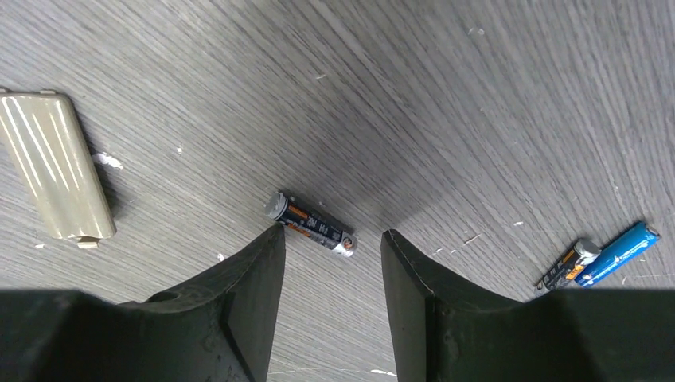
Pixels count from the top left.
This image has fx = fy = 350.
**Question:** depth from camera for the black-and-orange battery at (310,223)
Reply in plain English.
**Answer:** The image puts the black-and-orange battery at (310,223) at a depth of 140 mm.

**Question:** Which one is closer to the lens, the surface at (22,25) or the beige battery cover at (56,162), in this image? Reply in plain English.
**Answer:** From the camera's viewpoint, the closer of the surface at (22,25) and the beige battery cover at (56,162) is the surface at (22,25).

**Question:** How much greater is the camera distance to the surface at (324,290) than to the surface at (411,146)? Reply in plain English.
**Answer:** The depth of the surface at (324,290) minus the depth of the surface at (411,146) comes out to 56 mm.

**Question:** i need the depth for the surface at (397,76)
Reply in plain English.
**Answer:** The surface at (397,76) has a depth from the camera of 109 mm.

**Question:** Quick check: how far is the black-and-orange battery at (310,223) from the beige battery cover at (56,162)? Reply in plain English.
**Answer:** The beige battery cover at (56,162) lies at a distance from the black-and-orange battery at (310,223) of about 92 mm.

